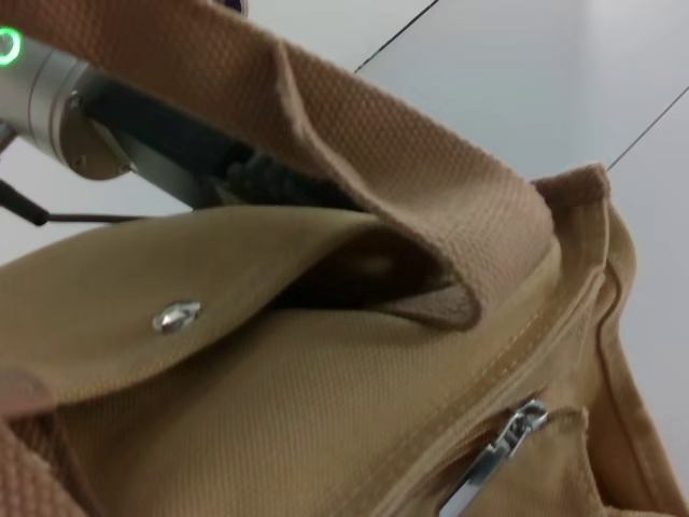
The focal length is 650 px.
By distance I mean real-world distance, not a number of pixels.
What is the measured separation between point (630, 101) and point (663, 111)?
0.130ft

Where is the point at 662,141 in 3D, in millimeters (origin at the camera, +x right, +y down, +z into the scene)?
(356, -136, 754)

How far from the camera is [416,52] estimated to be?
941 millimetres

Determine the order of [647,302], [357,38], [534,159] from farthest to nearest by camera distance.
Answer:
[357,38]
[534,159]
[647,302]

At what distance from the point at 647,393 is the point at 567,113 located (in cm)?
36.2

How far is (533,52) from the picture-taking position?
881mm

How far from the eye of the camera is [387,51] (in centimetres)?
95.7

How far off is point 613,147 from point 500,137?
0.131 metres

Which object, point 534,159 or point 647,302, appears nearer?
point 647,302

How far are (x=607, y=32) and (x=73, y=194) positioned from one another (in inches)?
27.63

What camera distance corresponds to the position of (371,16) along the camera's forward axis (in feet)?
3.032

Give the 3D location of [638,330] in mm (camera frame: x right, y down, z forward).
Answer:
(283, 69, 648)

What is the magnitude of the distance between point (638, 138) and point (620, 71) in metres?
0.110

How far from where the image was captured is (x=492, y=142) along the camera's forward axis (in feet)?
2.675

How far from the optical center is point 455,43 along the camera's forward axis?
92.9 centimetres

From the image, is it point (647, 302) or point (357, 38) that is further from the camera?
point (357, 38)

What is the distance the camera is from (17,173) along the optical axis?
0.708 metres

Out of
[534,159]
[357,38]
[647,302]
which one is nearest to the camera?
[647,302]

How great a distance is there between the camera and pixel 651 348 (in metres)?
0.635

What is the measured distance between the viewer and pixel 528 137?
805 millimetres

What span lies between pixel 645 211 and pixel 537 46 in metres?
0.299

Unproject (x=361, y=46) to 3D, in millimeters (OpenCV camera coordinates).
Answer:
(13, -304, 934)
